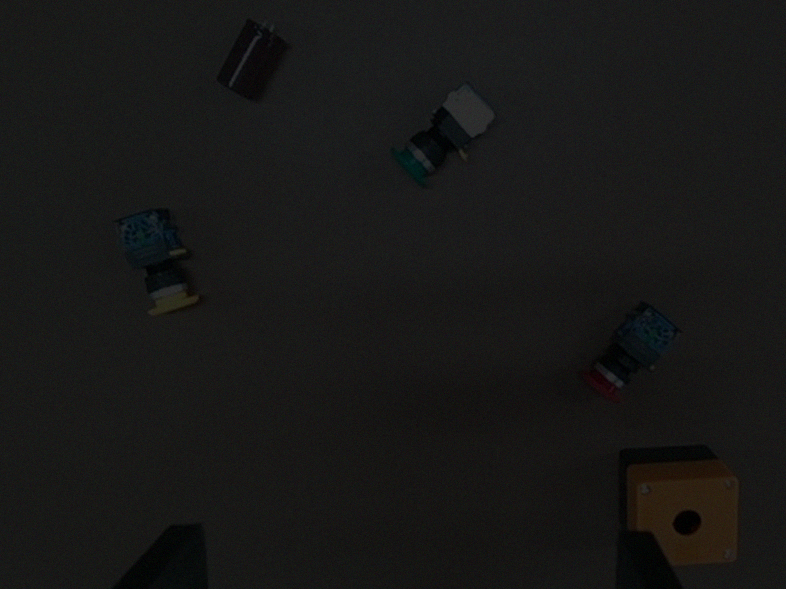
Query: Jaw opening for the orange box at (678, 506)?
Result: 84 mm
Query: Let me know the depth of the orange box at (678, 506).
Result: 527 mm
